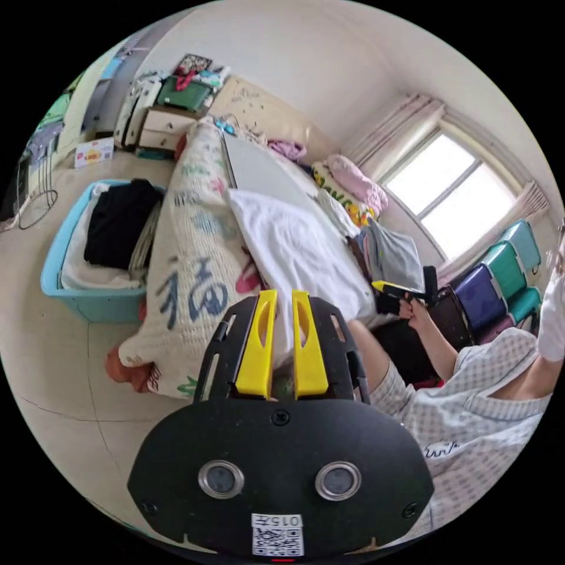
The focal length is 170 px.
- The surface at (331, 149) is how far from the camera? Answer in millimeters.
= 2167
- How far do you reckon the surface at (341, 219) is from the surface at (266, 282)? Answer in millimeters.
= 889
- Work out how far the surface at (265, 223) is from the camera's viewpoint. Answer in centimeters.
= 37.5
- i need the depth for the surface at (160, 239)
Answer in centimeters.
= 26.1
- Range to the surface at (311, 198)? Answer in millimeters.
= 1001
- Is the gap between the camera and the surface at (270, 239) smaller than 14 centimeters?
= no
